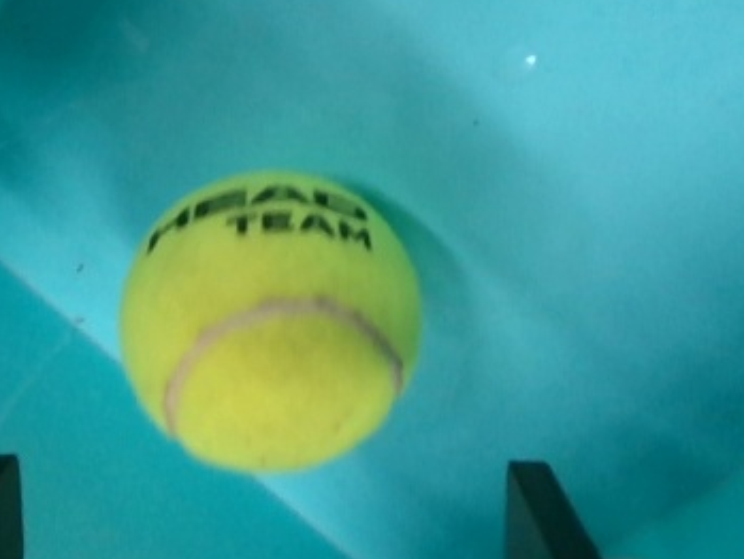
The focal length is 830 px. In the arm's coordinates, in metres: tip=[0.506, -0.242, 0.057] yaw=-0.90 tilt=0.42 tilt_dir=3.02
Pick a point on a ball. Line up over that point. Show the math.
Ball: pixel (271, 323)
Where the gripper would land: (284, 451)
Gap right in the picture ≈ -0.003 m
Gap up in the picture ≈ 0.029 m
Picture right, in the arm's axes = (cos(yaw), sin(yaw)) = (cos(-0.90), sin(-0.90)) = (0.622, -0.783)
Picture up, in the arm's axes = (-sin(yaw), cos(yaw)) = (0.783, 0.622)
Move = gap right · picture right + gap up · picture up = -0.003 · (0.622, -0.783) + 0.029 · (0.783, 0.622) = (0.021, 0.020) m
Target = tip + move = (0.506, -0.242) + (0.021, 0.020) = (0.527, -0.222) m
Distance to move = √(0.021² + 0.020²) = 0.029 m
Already lined up (within 0.02 m)? 0.029 ≥ 0.02, so no
